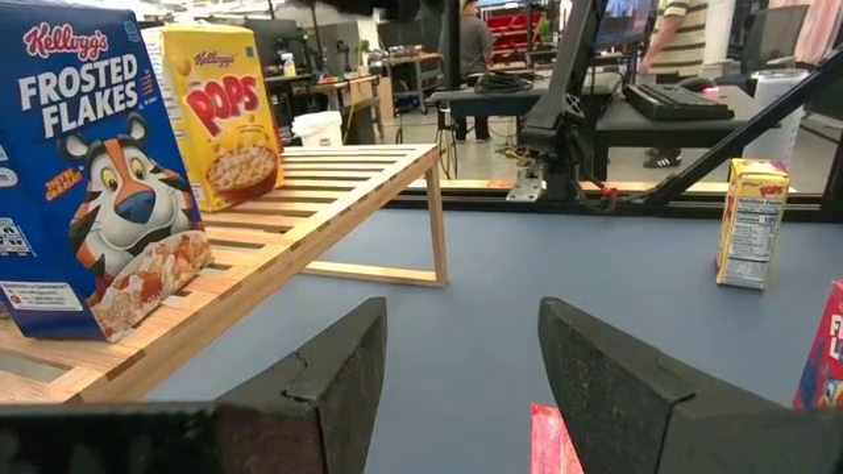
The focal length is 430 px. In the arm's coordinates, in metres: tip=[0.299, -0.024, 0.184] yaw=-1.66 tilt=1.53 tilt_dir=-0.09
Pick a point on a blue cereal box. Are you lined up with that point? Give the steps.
Blue cereal box: at (103, 241)
Where the gripper would land if lowered vertically: below the picture
Error right in the picture ≈ -0.133 m
Error up in the picture ≈ 0.054 m
Picture right, in the arm's axes = (cos(yaw), sin(yaw)) = (cos(-1.66), sin(-1.66)) = (-0.089, -0.996)
Picture up, in the arm's axes = (-sin(yaw), cos(yaw)) = (0.996, -0.089)
Move = error right × picture right + error up × picture up = -0.133 × (-0.089, -0.996) + 0.054 × (0.996, -0.089) = (0.066, 0.128) m
Target = tip + move = (0.299, -0.024) + (0.066, 0.128) = (0.365, 0.104) m
Length of the move = √(0.066² + 0.128²) = 0.144 m
Lined up (within 0.02 m)? 0.144 ≥ 0.02, so no
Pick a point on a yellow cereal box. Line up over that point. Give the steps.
Yellow cereal box: at (203, 54)
Where the gripper would land if lowered vertically: below the picture
Error right in the picture ≈ -0.156 m
Error up in the picture ≈ 0.216 m
Picture right, in the arm's axes = (cos(yaw), sin(yaw)) = (cos(-1.66), sin(-1.66)) = (-0.089, -0.996)
Picture up, in the arm's axes = (-sin(yaw), cos(yaw)) = (0.996, -0.089)
Move = error right × picture right + error up × picture up = -0.156 × (-0.089, -0.996) + 0.216 × (0.996, -0.089) = (0.229, 0.136) m
Target = tip + move = (0.299, -0.024) + (0.229, 0.136) = (0.528, 0.112) m
Length of the move = √(0.229² + 0.136²) = 0.266 m
Lined up before the move (within 0.02 m)? 0.266 ≥ 0.02, so no
